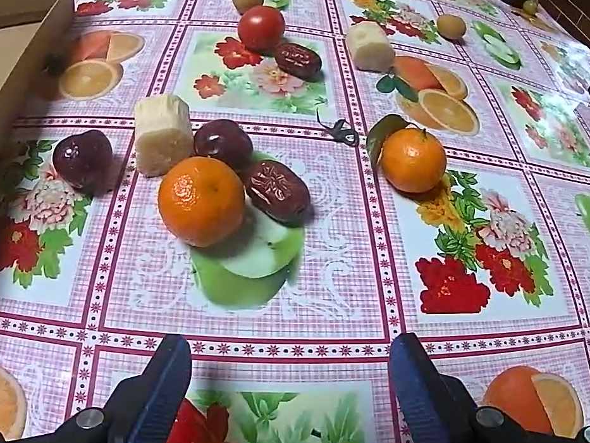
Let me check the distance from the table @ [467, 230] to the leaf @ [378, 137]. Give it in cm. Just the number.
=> 6.9
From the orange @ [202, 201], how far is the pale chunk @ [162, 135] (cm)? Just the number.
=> 4.5
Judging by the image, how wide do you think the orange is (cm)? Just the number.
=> 3.6
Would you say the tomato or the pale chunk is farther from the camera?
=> tomato
